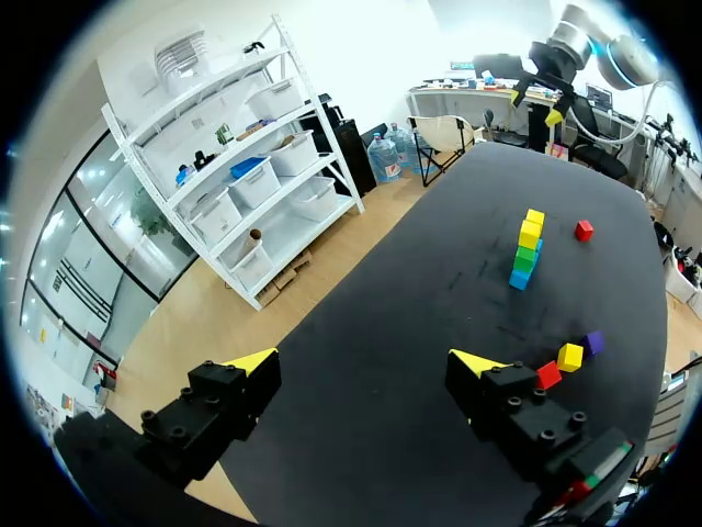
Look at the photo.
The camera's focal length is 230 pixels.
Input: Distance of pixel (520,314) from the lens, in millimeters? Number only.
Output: 287
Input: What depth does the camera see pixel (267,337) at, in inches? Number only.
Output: 52.6
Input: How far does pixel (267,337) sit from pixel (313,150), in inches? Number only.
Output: 49.3
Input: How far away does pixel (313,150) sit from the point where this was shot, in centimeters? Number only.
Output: 137.7
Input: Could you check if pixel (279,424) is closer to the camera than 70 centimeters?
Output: yes
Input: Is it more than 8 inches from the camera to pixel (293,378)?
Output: yes
